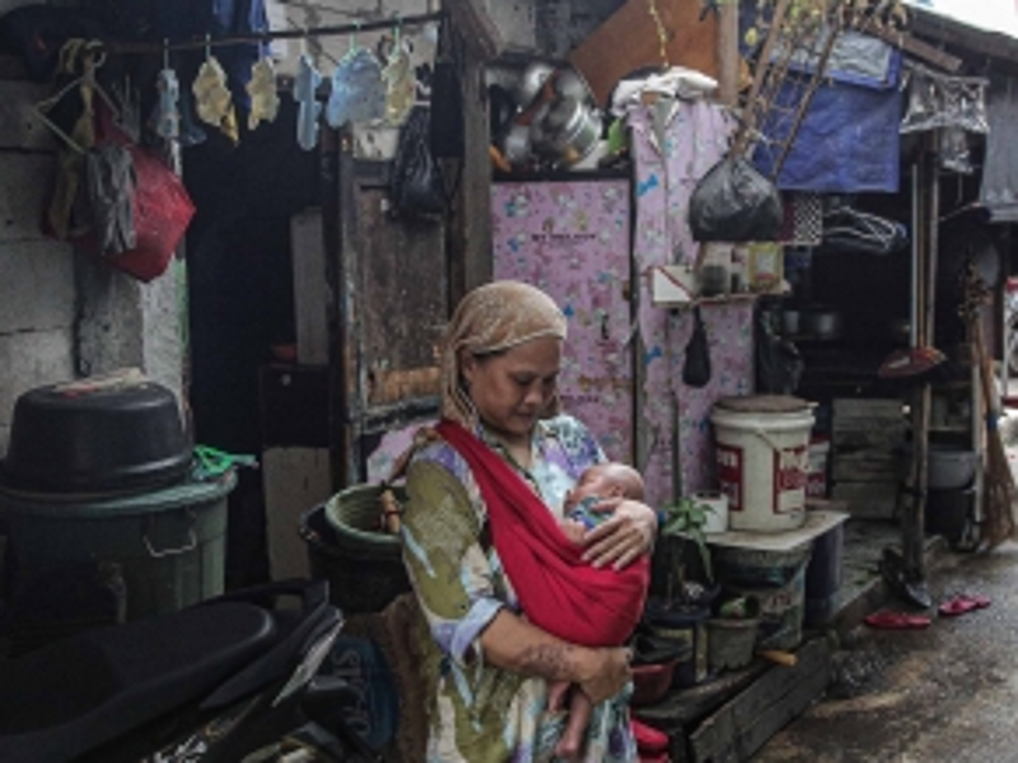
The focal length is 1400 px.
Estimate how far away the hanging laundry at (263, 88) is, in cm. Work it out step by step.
Endpoints: (263, 57), (263, 122)
True span: about 24.1 cm
Span in pixels = 122 - 57 = 65 px
Distance from the camera = focal length * true span / span in pixels = 1400 * 24.1 / 65 = 519.1 cm
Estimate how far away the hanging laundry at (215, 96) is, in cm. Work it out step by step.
Endpoints: (210, 51), (232, 142)
True span: about 34.6 cm
Span in pixels = sqrt((232 - 210)^2 + (142 - 51)^2) = 94 px
Distance from the camera = focal length * true span / span in pixels = 1400 * 34.6 / 94 = 515.3 cm
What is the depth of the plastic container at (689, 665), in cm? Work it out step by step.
Endpoints: (681, 608), (681, 688)
True span: about 34.9 cm
Span in pixels = 688 - 608 = 80 px
Distance from the camera = focal length * true span / span in pixels = 1400 * 34.9 / 80 = 610.8 cm
